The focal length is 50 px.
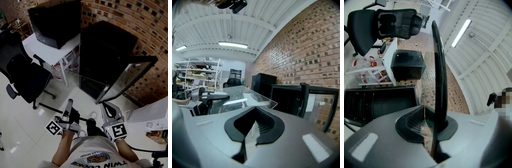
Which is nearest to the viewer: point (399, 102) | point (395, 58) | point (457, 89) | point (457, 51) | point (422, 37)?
point (395, 58)

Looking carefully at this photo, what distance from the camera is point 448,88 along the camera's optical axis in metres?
1.176

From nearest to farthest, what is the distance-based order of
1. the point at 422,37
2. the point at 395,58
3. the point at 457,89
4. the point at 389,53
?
the point at 389,53, the point at 395,58, the point at 457,89, the point at 422,37

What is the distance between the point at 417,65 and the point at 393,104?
65.0cm

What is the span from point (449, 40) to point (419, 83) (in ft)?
7.971

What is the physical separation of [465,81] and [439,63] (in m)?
2.050

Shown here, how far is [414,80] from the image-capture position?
0.966 metres

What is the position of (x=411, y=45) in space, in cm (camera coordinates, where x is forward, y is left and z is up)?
(162.1, 64.8, 156.4)

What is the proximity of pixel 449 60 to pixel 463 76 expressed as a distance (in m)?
1.026

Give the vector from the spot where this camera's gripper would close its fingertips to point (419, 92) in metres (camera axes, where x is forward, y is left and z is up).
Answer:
(0.765, 0.150, -0.114)

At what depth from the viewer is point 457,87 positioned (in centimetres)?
134.9

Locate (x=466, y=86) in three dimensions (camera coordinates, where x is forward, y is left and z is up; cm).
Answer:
(159.0, -140.5, -9.7)

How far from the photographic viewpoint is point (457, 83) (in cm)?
144.7

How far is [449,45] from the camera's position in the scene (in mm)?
1874

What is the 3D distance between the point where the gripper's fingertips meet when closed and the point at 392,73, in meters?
0.695

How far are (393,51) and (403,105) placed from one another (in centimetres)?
82.4

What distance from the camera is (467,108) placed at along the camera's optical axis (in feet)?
3.680

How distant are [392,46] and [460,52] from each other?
2182mm

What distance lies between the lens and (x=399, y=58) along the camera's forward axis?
0.559 meters

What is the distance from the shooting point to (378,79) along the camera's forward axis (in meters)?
0.531

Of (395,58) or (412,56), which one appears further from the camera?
(412,56)

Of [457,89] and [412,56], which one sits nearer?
[412,56]

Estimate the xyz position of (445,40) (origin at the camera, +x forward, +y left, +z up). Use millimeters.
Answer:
(1953, -905, 2159)

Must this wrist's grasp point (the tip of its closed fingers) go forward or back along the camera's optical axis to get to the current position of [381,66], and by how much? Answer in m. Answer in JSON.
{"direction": "forward", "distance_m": 0.255}

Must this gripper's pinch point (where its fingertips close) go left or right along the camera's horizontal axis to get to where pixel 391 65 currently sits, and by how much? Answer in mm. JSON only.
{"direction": "left", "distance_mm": 436}

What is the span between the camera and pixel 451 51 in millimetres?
1906
